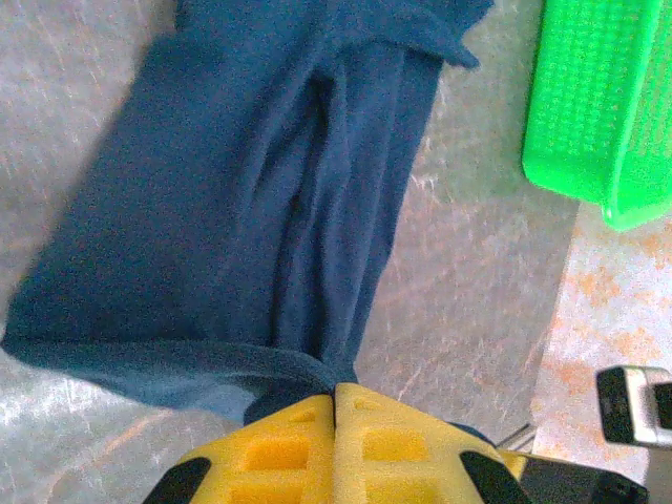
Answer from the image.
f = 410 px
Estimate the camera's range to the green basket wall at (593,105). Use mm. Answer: 340 millimeters
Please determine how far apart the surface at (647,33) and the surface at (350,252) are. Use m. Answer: 0.27 meters
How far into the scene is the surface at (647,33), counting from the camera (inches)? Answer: 12 inches
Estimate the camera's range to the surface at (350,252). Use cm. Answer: 26 centimeters
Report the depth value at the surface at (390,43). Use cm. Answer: 25 centimeters
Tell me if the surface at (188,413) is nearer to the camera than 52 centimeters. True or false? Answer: true
